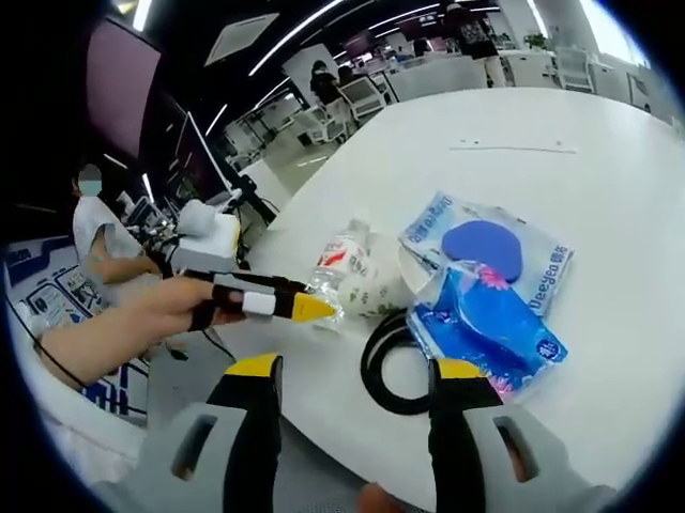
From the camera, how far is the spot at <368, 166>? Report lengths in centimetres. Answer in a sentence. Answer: From the lens, the spot at <368, 166> is about 54.7 centimetres away.
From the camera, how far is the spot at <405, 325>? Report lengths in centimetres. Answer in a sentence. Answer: From the lens, the spot at <405, 325> is about 23.3 centimetres away.
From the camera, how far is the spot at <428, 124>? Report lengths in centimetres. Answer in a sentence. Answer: From the lens, the spot at <428, 124> is about 56.3 centimetres away.
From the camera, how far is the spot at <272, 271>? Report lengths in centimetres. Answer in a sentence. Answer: From the lens, the spot at <272, 271> is about 45.0 centimetres away.
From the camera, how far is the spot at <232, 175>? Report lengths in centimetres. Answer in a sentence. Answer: From the lens, the spot at <232, 175> is about 57.1 centimetres away.
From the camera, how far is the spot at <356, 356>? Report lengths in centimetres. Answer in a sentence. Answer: From the lens, the spot at <356, 356> is about 24.6 centimetres away.
